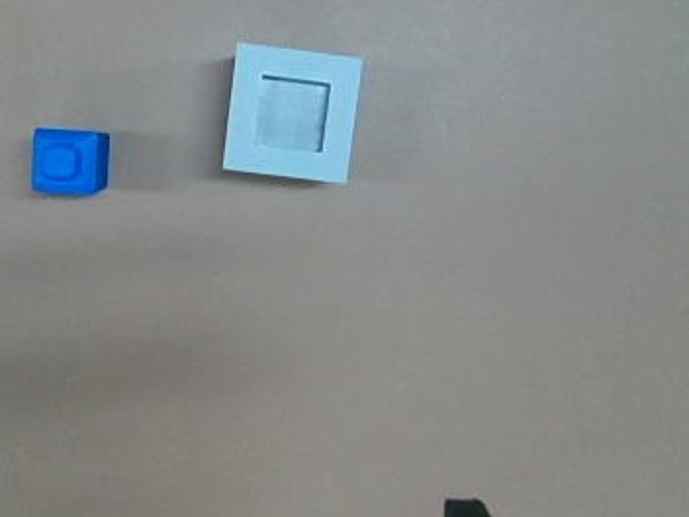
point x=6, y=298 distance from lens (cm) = 59.9
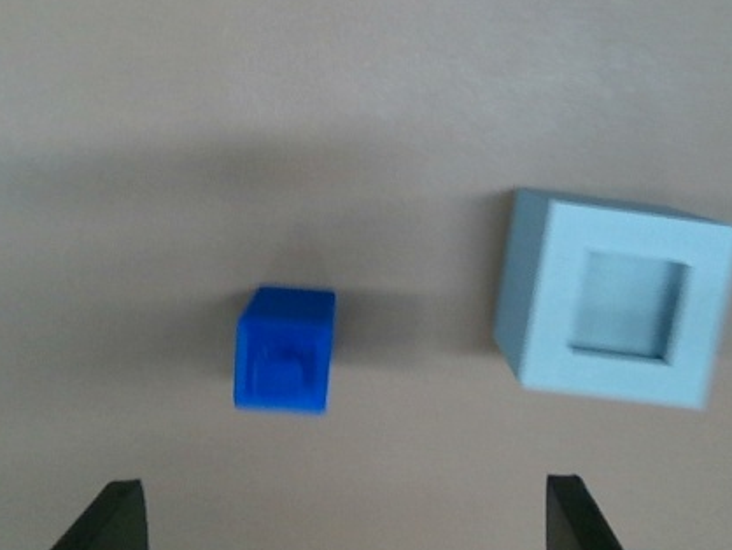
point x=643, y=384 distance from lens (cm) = 32.2
